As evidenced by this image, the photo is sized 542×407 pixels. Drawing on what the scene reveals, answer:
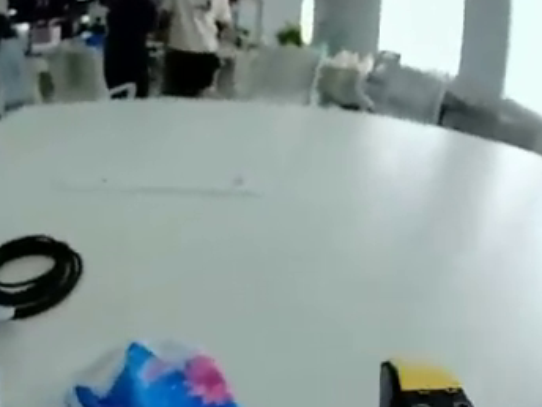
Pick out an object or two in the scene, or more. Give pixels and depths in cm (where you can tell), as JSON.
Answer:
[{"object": "cable", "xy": [29, 272]}, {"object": "table", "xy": [304, 196], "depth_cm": 47.2}]

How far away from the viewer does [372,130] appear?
866mm

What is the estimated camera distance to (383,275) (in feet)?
1.105

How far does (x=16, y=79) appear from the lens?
80.38 inches

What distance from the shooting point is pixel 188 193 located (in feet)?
1.436

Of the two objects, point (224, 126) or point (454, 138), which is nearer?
point (224, 126)

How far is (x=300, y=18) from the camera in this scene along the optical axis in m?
4.973

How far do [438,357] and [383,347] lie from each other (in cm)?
5.7

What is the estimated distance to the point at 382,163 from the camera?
64.1 cm

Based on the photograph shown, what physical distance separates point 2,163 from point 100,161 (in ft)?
0.688

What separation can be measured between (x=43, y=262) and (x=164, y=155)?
311 mm

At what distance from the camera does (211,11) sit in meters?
2.222

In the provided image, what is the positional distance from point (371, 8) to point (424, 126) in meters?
3.843

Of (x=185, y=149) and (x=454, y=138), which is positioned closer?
(x=185, y=149)

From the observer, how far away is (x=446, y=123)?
2119mm

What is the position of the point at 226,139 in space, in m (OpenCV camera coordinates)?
(-0.086, -0.126, 0.648)

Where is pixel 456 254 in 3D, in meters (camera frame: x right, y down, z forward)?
(0.250, 0.061, 0.391)

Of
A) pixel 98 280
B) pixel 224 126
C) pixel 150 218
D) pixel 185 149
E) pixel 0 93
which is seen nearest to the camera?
pixel 98 280
